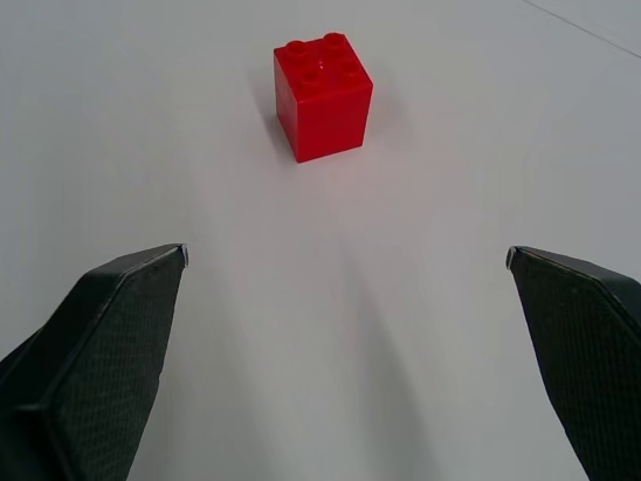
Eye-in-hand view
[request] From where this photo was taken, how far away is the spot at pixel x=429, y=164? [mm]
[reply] 198 millimeters
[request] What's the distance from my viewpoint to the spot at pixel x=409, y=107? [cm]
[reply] 21.3 centimeters
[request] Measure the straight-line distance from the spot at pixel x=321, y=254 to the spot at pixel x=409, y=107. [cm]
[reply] 8.8 centimeters
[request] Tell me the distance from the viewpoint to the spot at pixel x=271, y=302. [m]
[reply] 0.163 meters
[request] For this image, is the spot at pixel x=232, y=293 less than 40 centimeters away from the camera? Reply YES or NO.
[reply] YES
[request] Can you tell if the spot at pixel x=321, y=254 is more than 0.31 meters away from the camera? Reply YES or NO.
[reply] NO
